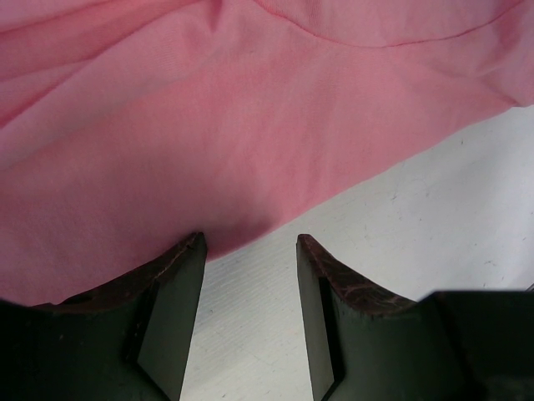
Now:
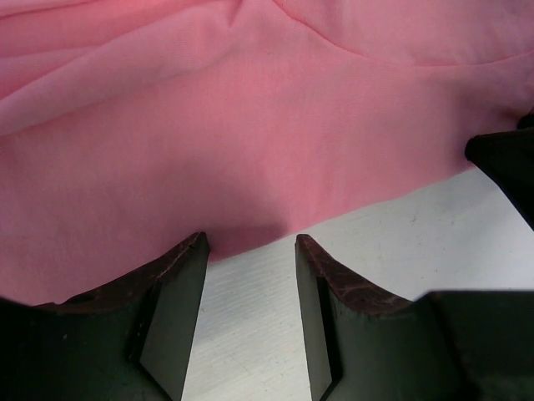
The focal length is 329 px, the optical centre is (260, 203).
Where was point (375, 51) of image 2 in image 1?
[353, 42]
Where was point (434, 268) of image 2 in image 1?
[414, 238]
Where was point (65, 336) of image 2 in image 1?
on the gripper
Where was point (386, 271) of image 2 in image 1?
[373, 247]
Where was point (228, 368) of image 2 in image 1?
[238, 359]
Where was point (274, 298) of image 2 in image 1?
[275, 288]
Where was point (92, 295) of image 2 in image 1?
on the gripper
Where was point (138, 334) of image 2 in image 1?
on the gripper
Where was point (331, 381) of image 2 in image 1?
on the gripper
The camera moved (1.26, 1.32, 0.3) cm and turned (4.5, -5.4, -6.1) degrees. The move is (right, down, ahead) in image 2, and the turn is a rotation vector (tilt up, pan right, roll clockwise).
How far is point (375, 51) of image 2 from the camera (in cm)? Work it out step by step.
Same point in image 1: (353, 42)
Lens distortion: small
Corrected for the turn = (353, 42) rotated by (-4.5, 5.4, 6.1) degrees = (399, 80)
Shift in y = 80 - 51 = 29 px
Pixels from centre = 80 - 203 = -123 px
Depth = (focal length × move down - pixels from centre × move ahead) / shift = (329 × 1.32 - (-123) × 0.3) / 29 = (434.28 - (-36.9)) / 29 = 471.18 / 29 = 16.2 cm
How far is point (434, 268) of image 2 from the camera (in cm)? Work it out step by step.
Same point in image 1: (414, 238)
Lens distortion: small
Corrected for the turn = (414, 238) rotated by (-4.5, 5.4, 6.1) degrees = (450, 286)
Shift in y = 286 - 268 = 18 px
Pixels from centre = 286 - 203 = 83 px
Depth = (focal length × move down - pixels from centre × move ahead) / shift = (329 × 1.32 - 83 × 0.3) / 18 = (434.28 - 24.9) / 18 = 409.38 / 18 = 22.7 cm
